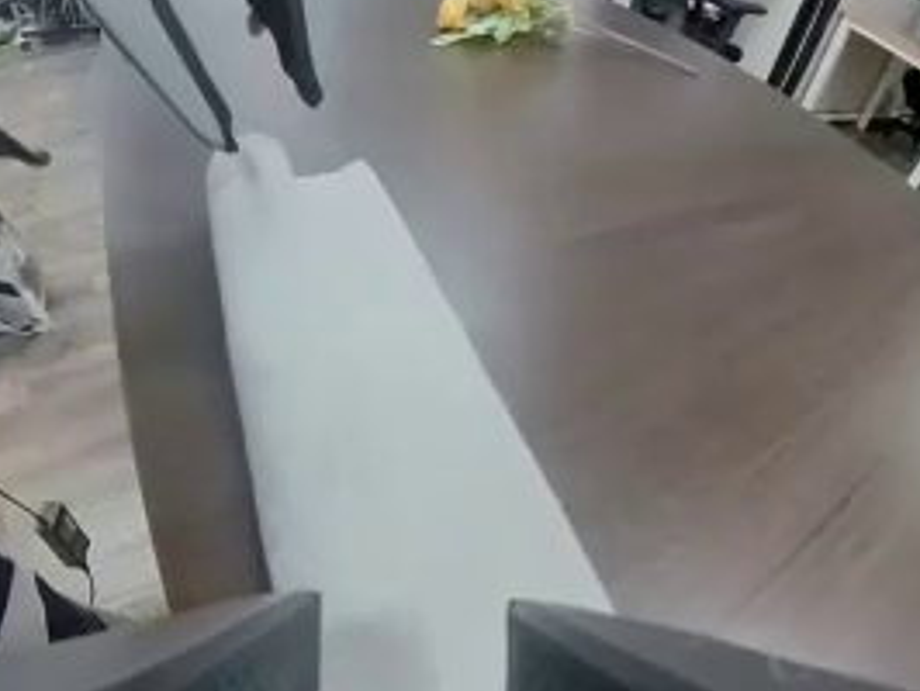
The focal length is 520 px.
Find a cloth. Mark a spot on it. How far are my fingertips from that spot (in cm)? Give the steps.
Where the fingertips would meet: at (389, 589), depth ≈ 10.7 cm
Cloth: at (402, 499), depth ≈ 18.4 cm
Forward = object depth - fingertip depth = 18.4 - 10.7 = 7.7 cm
Right of the fingertips ≈ 0.0 cm
Down from the fingertips ≈ 0.3 cm
Total distance = √(forward² + right² + down²) = √(7.7² + 0.0² + 0.3²) = 7.7 cm
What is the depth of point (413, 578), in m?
0.165
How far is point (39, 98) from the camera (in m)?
1.878
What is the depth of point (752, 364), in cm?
24.9
